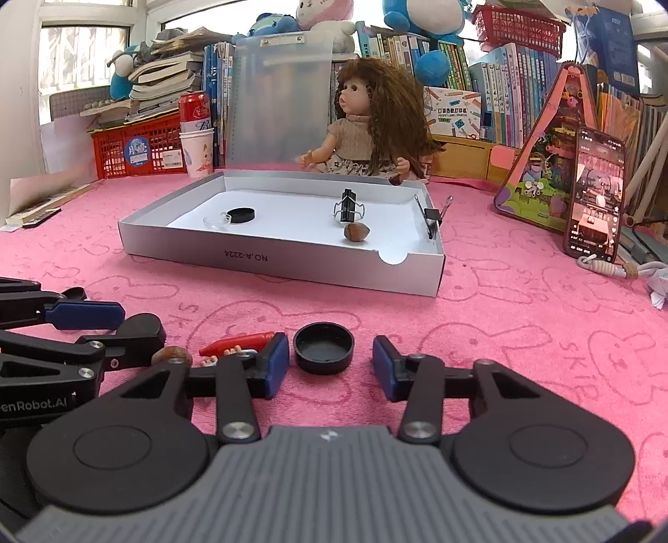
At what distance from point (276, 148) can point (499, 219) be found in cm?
45.7

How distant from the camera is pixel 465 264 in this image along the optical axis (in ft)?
0.892

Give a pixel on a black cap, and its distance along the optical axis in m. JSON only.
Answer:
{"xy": [324, 347], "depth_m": 0.159}

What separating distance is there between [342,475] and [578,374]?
189 mm

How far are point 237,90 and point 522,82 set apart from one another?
2.016 feet

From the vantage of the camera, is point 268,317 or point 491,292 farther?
point 491,292

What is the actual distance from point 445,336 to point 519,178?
318 mm

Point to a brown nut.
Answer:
[171,355]

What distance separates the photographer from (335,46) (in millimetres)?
528

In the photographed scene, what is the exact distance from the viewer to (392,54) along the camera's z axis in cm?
54.4

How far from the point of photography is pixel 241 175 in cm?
45.3

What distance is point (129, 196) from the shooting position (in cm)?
48.8

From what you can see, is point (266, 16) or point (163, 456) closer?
point (163, 456)

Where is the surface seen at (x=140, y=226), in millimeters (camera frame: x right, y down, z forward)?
(-177, -37, 250)

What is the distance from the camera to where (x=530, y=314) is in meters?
0.203

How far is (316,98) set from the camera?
56.7cm

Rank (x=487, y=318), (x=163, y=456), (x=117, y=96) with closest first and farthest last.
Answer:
(x=163, y=456) → (x=487, y=318) → (x=117, y=96)

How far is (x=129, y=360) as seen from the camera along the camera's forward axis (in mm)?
136

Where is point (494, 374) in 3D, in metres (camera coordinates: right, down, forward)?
(0.048, 0.032, 0.078)
